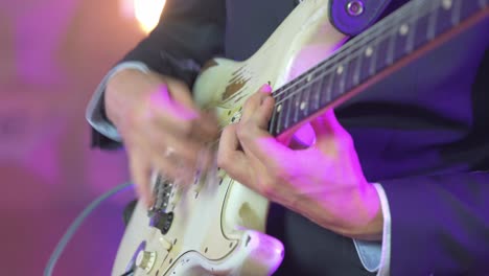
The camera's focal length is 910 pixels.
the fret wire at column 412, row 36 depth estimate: 92.0cm
